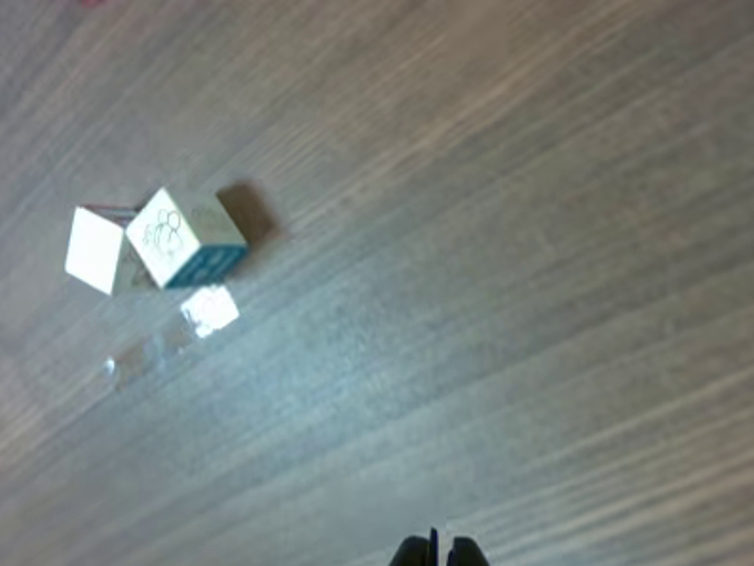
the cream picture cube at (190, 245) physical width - 4.0 centimeters
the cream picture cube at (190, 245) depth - 24.4 centimeters
